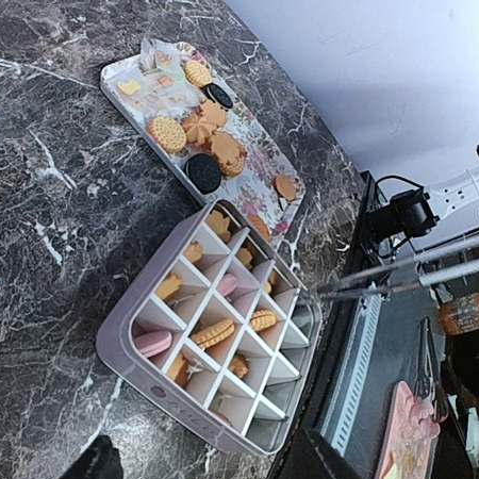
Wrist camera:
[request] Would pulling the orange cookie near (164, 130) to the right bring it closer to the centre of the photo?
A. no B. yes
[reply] B
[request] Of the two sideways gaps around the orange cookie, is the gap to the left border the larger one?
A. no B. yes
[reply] A
